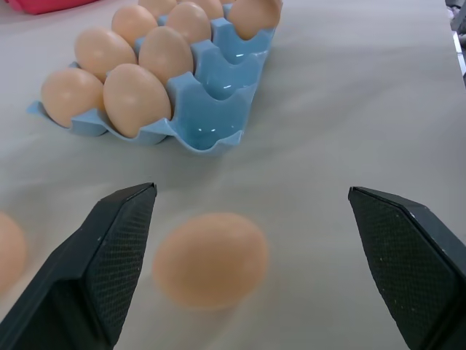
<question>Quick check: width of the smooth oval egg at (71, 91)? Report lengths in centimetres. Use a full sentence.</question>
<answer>The real-world width of the smooth oval egg at (71, 91) is close to 3.8 centimetres.</answer>
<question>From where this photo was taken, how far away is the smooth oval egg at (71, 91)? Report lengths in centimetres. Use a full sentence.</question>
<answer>The distance between the lens and the smooth oval egg at (71, 91) is 17.5 centimetres.</answer>
